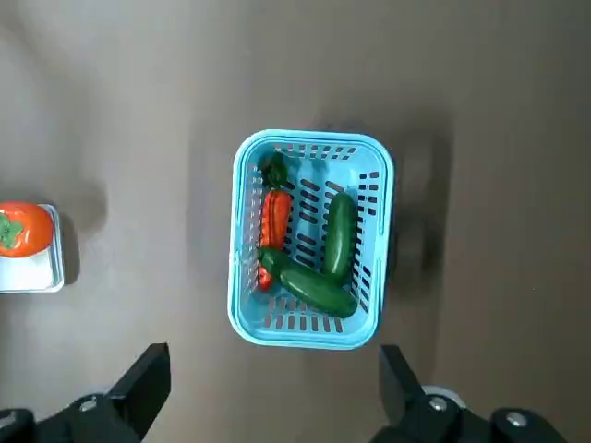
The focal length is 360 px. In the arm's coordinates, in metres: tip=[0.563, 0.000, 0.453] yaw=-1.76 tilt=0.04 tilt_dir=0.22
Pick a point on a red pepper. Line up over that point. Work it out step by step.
Red pepper: pixel (274, 221)
Where the gripper would land: (297, 235)
Error right in the picture ≈ -0.035 m
Error up in the picture ≈ 0.026 m
Picture right, in the arm's axes = (cos(yaw), sin(yaw)) = (cos(-1.76), sin(-1.76)) = (-0.188, -0.982)
Picture up, in the arm's axes = (-sin(yaw), cos(yaw)) = (0.982, -0.188)
Move = error right × picture right + error up × picture up = -0.035 × (-0.188, -0.982) + 0.026 × (0.982, -0.188) = (0.032, 0.029) m
Goal = tip + move = (0.563, 0.000) + (0.032, 0.029) = (0.595, 0.029) m
Length of the move = √(0.032² + 0.029²) = 0.043 m
Lined up before moving (within 0.02 m)? 0.043 ≥ 0.02, so no
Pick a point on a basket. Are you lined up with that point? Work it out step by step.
Basket: pixel (241, 319)
Where the gripper would land: (297, 235)
Error right in the picture ≈ -0.072 m
Error up in the picture ≈ -0.093 m
Picture right, in the arm's axes = (cos(yaw), sin(yaw)) = (cos(-1.76), sin(-1.76)) = (-0.188, -0.982)
Picture up, in the arm's axes = (-sin(yaw), cos(yaw)) = (0.982, -0.188)
Move = error right × picture right + error up × picture up = -0.072 × (-0.188, -0.982) + (-0.093) × (0.982, -0.188) = (-0.078, 0.088) m
Goal = tip + move = (0.563, 0.000) + (-0.078, 0.088) = (0.485, 0.088) m
Length of the move = √((-0.078)² + 0.088²) = 0.118 m
Lined up (within 0.02 m)? 0.118 ≥ 0.02, so no
